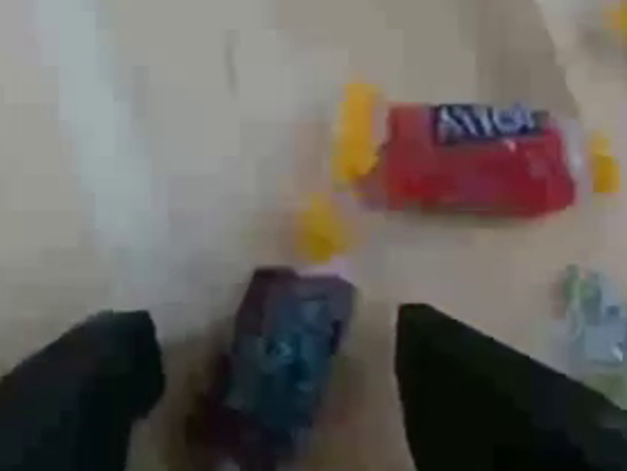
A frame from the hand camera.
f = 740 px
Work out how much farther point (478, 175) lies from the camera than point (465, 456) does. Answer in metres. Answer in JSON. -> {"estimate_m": 0.032}
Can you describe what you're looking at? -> A blurry close view of a few wrapped sweets on a pale beige surface, with my two black gripper fingers at the bottom.
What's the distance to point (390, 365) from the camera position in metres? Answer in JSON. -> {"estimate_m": 0.118}
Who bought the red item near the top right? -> Can't tell from a photo.
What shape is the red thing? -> It is a short, stubby oblong with rounded ends.
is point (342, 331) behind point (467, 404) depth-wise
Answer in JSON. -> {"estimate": true}
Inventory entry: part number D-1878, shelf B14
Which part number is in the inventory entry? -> The part number is D-1878.
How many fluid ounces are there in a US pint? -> There are 16 US fluid ounces in a US pint.
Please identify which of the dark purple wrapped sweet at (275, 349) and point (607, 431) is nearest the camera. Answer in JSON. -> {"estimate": "point (607, 431)"}
